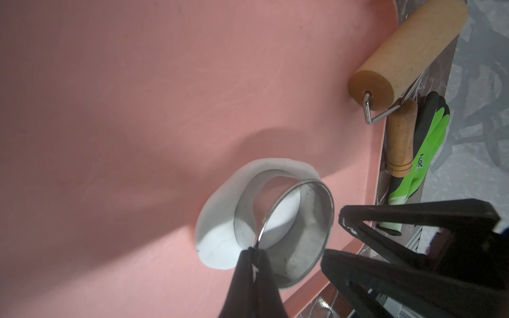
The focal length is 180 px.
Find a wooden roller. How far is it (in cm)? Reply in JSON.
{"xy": [414, 45], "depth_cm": 14.0}
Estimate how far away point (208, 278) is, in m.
0.123
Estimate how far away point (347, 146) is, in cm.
18.9
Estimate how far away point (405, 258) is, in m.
0.128
